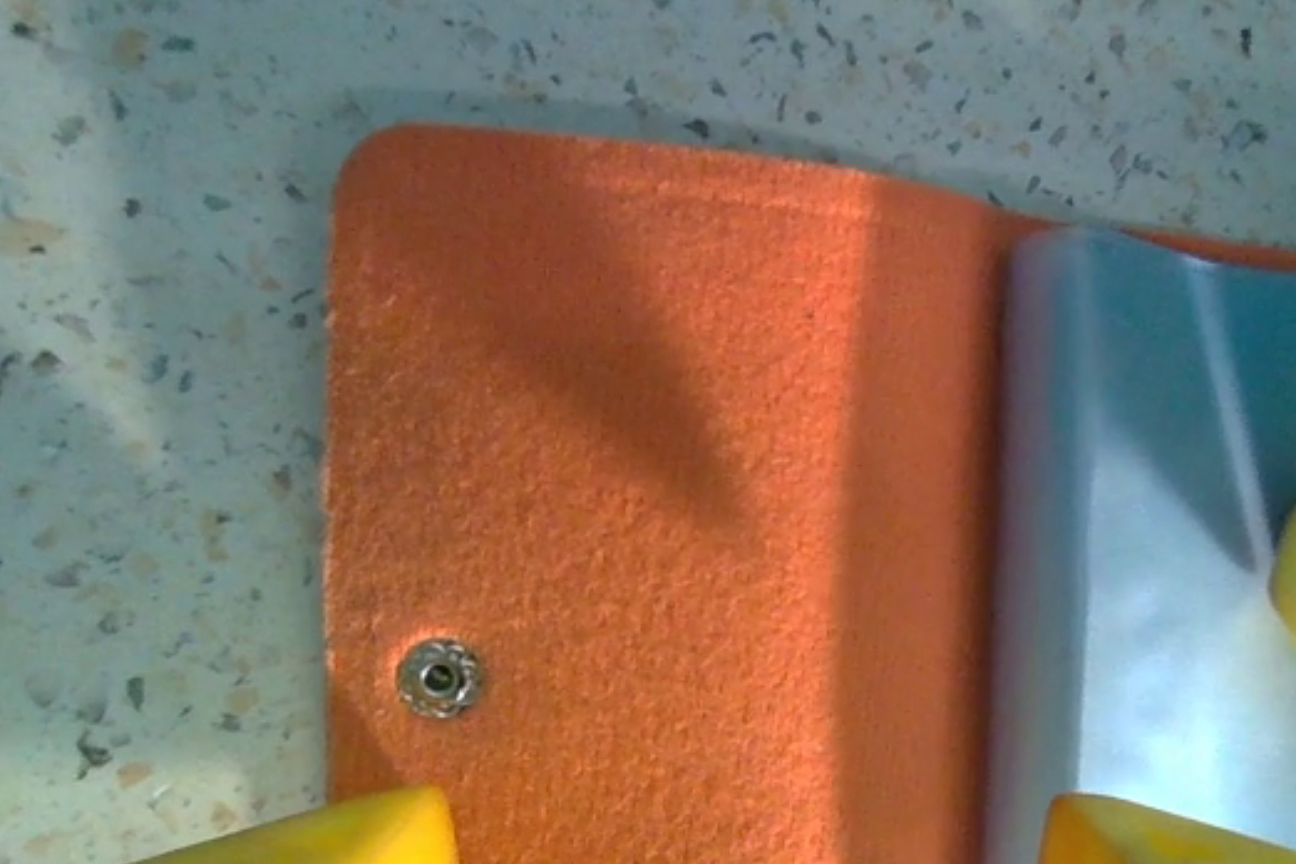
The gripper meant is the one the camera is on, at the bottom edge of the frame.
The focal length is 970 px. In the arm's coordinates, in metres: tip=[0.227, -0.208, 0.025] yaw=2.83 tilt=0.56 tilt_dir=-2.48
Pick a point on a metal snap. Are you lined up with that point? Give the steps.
Metal snap: pixel (440, 679)
Going straight down, the gripper lands at: (713, 809)
Error right in the picture ≈ -0.028 m
Error up in the picture ≈ 0.016 m
Picture right, in the arm's axes = (cos(yaw), sin(yaw)) = (cos(2.83), sin(2.83)) = (-0.952, 0.307)
Picture up, in the arm's axes = (-sin(yaw), cos(yaw)) = (-0.307, -0.952)
Move = error right × picture right + error up × picture up = -0.028 × (-0.952, 0.307) + 0.016 × (-0.307, -0.952) = (0.022, -0.024) m
Goal = tip + move = (0.227, -0.208) + (0.022, -0.024) = (0.249, -0.232) m
Distance to move = √(0.022² + (-0.024)²) = 0.033 m
Lined up (within 0.02 m)? 0.033 ≥ 0.02, so no
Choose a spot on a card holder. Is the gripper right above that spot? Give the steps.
Card holder: pixel (684, 540)
Going straight down, the gripper lands at: (713, 809)
Error right in the picture ≈ -0.004 m
Error up in the picture ≈ 0.029 m
Picture right, in the arm's axes = (cos(yaw), sin(yaw)) = (cos(2.83), sin(2.83)) = (-0.952, 0.307)
Picture up, in the arm's axes = (-sin(yaw), cos(yaw)) = (-0.307, -0.952)
Move = error right × picture right + error up × picture up = -0.004 × (-0.952, 0.307) + 0.029 × (-0.307, -0.952) = (-0.005, -0.029) m
Goal = tip + move = (0.227, -0.208) + (-0.005, -0.029) = (0.222, -0.237) m
Distance to move = √((-0.005)² + (-0.029)²) = 0.029 m
Lined up (within 0.02 m)? 0.029 ≥ 0.02, so no
